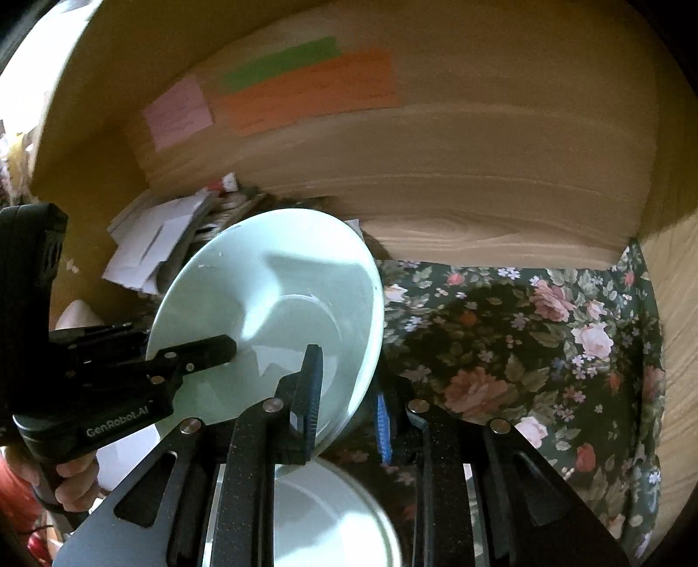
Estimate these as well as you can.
(1) Give the depth of point <294, 498> relative to the camera. Roughly is fine.
Solution: 17 cm.
(2) Give the depth of point <180, 142> relative to the camera. Roughly is fine.
Solution: 32 cm.
(3) Give the depth of point <337, 341> relative to the camera. Roughly is fine.
Solution: 15 cm.
(4) Give the depth of point <230, 106> relative to the camera. Roughly is fine.
Solution: 26 cm.
(5) Give the depth of point <520, 275> relative to the camera. Roughly is fine.
Solution: 29 cm.
(6) Give the depth of point <466, 256> relative to the camera. Roughly is fine.
Solution: 32 cm.
(7) Not the pixel distance, the real one: how far is point <337, 341> from point <520, 275>? Roughly is fine.
Solution: They're about 27 cm apart.
(8) Need depth of point <446, 115> from the camera. Roughly is fine.
Solution: Looks like 21 cm.
